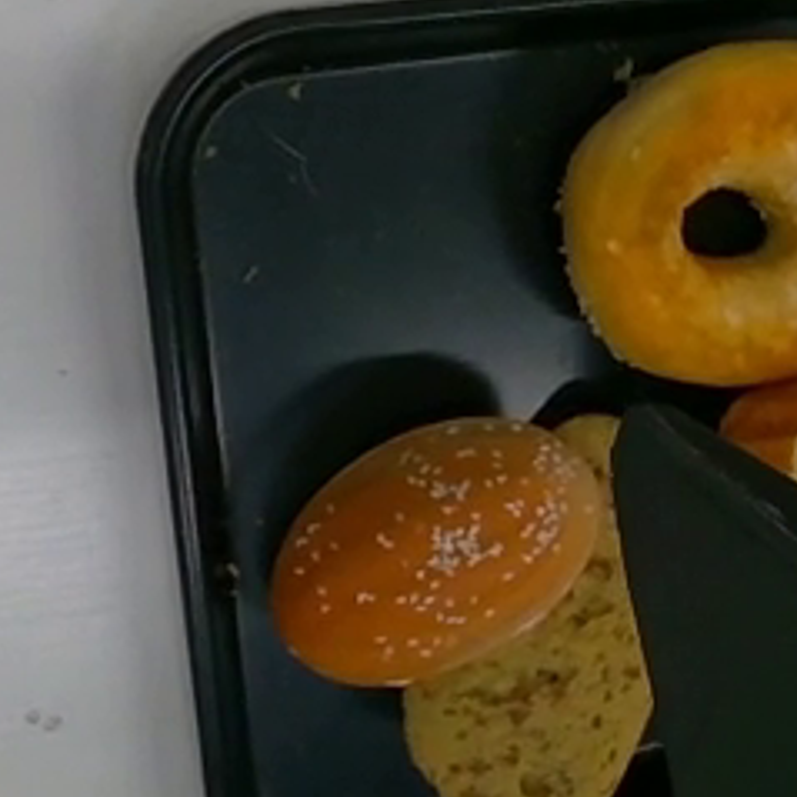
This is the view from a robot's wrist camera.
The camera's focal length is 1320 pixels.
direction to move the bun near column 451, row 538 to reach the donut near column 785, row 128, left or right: right
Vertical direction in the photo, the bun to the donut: up.
